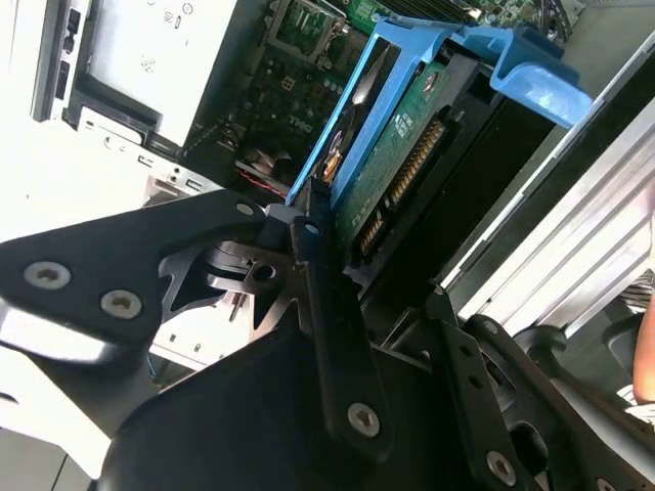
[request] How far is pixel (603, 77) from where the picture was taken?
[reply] About 28.4 cm
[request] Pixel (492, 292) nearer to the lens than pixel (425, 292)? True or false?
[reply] False
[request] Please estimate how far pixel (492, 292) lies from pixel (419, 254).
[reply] About 47.8 cm
